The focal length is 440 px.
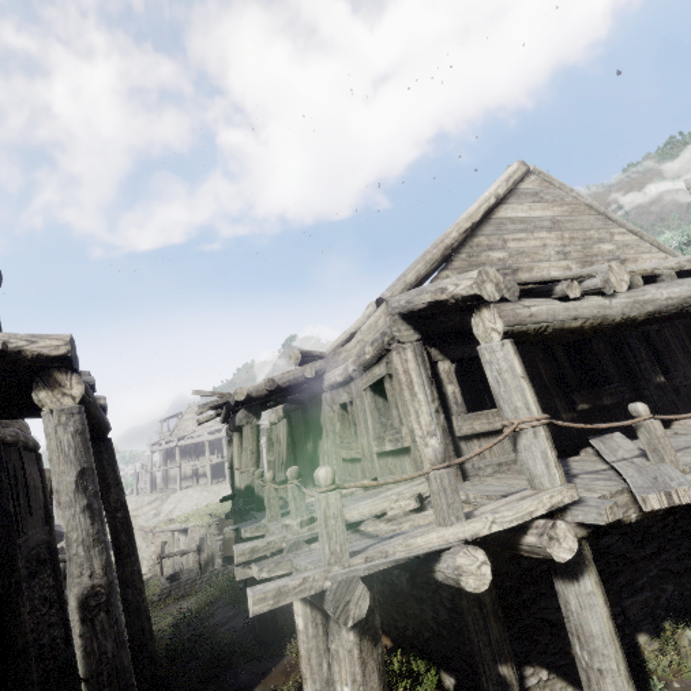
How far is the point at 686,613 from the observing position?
283 inches

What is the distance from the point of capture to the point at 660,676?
20.8 feet

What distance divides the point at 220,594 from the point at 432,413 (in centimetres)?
1066

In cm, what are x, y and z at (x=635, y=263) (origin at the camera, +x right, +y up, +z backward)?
(664, 189, -1007)

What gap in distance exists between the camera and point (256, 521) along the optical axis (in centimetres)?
760

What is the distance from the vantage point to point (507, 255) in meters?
9.02

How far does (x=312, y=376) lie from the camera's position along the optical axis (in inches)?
442

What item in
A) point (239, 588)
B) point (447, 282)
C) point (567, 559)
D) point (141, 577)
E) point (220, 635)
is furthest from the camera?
point (239, 588)

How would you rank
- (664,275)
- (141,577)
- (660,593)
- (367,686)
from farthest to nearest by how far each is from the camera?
1. (141,577)
2. (660,593)
3. (664,275)
4. (367,686)

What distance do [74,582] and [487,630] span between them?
195 inches

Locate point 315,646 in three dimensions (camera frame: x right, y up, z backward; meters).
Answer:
(-0.36, -3.59, -5.48)

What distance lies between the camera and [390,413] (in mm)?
8505

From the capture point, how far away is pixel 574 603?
433 centimetres

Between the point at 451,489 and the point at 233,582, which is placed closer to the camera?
the point at 451,489

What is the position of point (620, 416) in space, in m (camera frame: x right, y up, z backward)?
(4.96, -1.26, -8.13)

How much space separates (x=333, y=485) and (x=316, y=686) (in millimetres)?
3058

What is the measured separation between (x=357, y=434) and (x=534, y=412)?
528cm

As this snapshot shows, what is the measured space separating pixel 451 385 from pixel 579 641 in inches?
145

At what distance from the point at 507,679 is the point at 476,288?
4900 millimetres

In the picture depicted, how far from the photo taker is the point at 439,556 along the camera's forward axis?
12.9ft

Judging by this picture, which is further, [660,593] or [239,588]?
[239,588]

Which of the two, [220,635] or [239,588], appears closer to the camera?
[220,635]

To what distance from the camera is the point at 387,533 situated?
533cm
